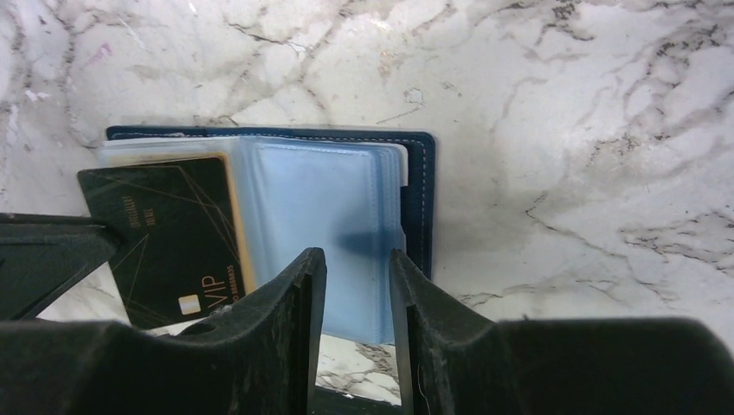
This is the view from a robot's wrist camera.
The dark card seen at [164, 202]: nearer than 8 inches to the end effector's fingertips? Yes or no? yes
